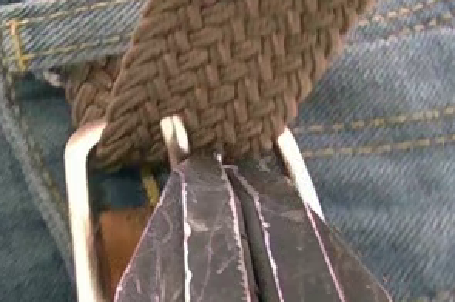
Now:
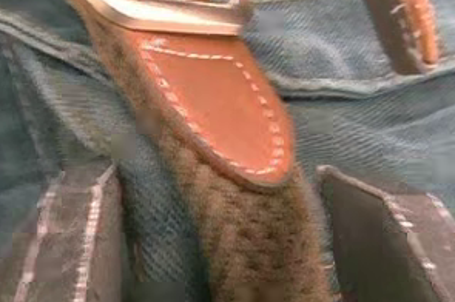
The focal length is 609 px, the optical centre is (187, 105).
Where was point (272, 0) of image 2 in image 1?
[411, 145]
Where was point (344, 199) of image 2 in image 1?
on the gripper
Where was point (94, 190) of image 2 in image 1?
on the gripper
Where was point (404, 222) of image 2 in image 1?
on the gripper
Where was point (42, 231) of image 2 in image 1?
on the gripper
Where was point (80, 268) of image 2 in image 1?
on the gripper
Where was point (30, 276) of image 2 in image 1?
on the gripper
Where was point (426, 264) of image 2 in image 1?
on the gripper
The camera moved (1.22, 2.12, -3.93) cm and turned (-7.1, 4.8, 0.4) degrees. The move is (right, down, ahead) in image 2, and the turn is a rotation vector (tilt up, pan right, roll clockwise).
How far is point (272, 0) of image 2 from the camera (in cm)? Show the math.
In image 1: (411, 145)
Lens distortion: small
Corrected for the turn = (411, 145) rotated by (7.1, -4.8, -0.4) degrees = (355, 68)
Parallax in x = 355 - 272 = 83 px
Pixels from centre = 355 - 187 = 168 px
Depth = (focal length × move right - pixels from centre × move ahead) / parallax = (609 × 1.22 - 168 × (-3.93)) / 83 = (742.98 - (-660.24)) / 83 = 1403.22 / 83 = 16.9 cm
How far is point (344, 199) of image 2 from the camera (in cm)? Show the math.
In image 1: it moves with the camera, so can't triangulate
Depth by eye ≈ 8.8 cm
